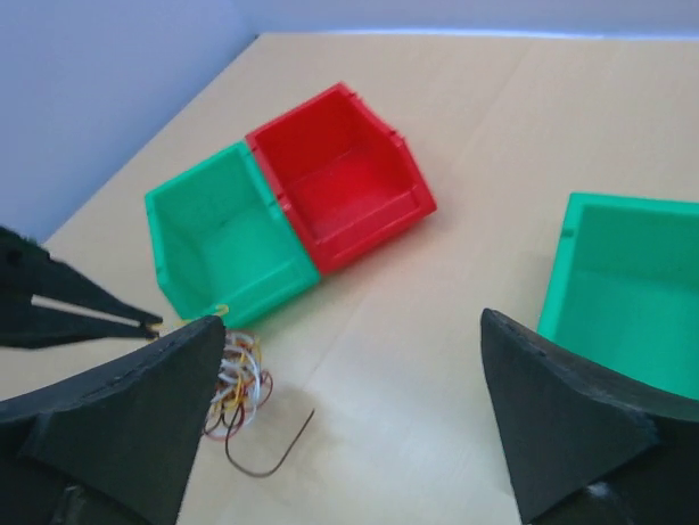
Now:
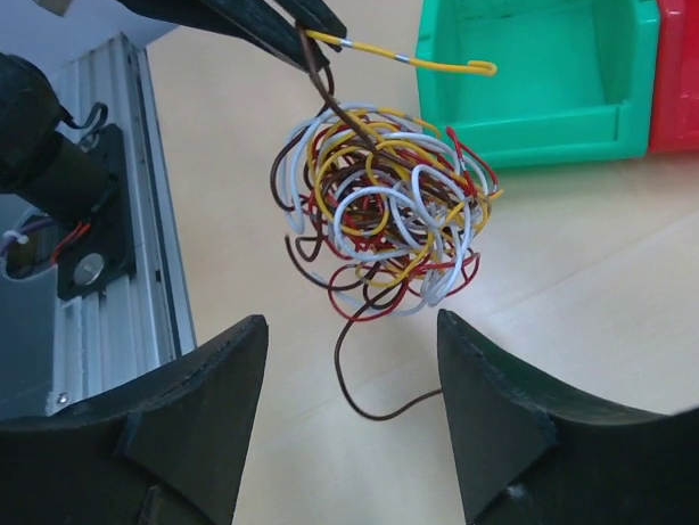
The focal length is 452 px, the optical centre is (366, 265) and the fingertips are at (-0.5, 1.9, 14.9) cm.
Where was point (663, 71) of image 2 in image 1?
[300, 235]
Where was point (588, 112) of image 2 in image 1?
[278, 269]
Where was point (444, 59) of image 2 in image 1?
[185, 273]
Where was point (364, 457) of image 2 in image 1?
out of view
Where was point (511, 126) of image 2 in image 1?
[240, 296]
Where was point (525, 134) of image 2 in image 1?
[251, 297]
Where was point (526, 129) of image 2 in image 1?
[249, 293]
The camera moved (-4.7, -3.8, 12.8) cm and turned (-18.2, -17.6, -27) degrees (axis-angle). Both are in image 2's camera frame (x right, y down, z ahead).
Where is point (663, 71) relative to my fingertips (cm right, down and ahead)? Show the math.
In image 1: (300, 235)
Lens distortion: small
Corrected for the turn = (300, 235) rotated by (18.2, 17.6, 27) degrees = (495, 90)
Disparity in x = 495 - 663 = -168 px
Pixels from centre = 495 - 366 = 129 px
Depth = (focal length * move right - pixels from centre * move ahead) / disparity = (452 * (-4.7) - 129 * 12.8) / (-168) = (-2124.4 - 1651.2) / (-168) = -3775.6 / (-168) = 22.5 cm
Right of the camera: about 15.0 cm
Down from the camera: about -9.8 cm
From the fingertips = (right, down, depth) - fingertips = (15.0, -9.8, 22.5) - (-0.5, 1.9, 14.9) = (15.5, -11.7, 7.6) cm
Between the fingers? no
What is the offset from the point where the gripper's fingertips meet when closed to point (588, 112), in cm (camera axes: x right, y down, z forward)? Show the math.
In image 1: (278, 269)
Lens distortion: small
Corrected for the turn = (278, 269) rotated by (18.2, 17.6, 27) degrees = (456, 116)
Disparity in x = 456 - 588 = -132 px
Pixels from centre = 456 - 366 = 90 px
Depth = (focal length * move right - pixels from centre * move ahead) / disparity = (452 * (-4.7) - 90 * 12.8) / (-132) = (-2124.4 - 1152) / (-132) = -3276.4 / (-132) = 24.8 cm
Right of the camera: about 12.3 cm
Down from the camera: about -8.5 cm
From the fingertips = (right, down, depth) - fingertips = (12.3, -8.5, 24.8) - (-0.5, 1.9, 14.9) = (12.8, -10.4, 9.9) cm
Between the fingers? no
